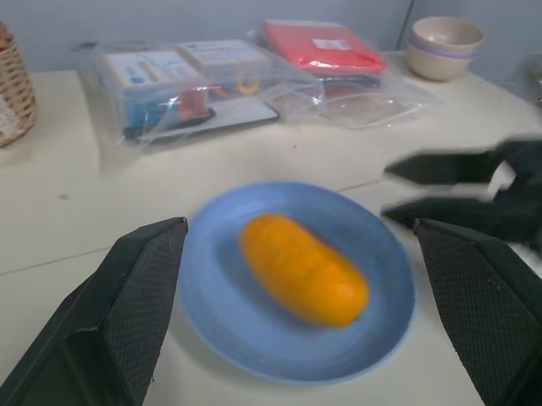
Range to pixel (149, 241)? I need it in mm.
76mm

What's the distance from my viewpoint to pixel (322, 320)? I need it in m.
0.224m

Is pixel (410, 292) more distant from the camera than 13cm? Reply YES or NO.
YES

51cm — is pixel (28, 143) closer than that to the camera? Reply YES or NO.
YES

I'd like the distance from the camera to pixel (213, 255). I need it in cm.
27.7cm

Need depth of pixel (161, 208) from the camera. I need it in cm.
32.0cm

